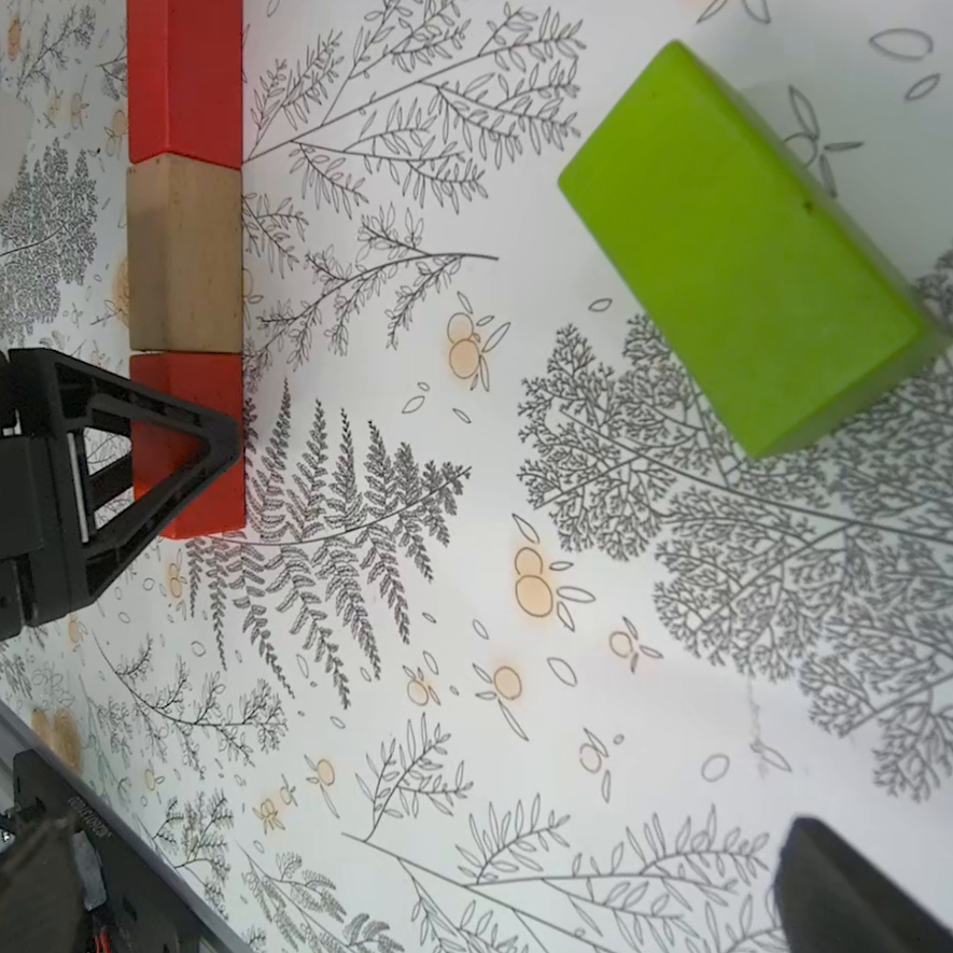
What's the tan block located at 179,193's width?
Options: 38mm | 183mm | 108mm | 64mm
38mm

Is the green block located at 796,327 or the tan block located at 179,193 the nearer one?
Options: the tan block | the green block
the green block

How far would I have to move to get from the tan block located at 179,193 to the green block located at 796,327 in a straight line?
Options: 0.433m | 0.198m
0.198m

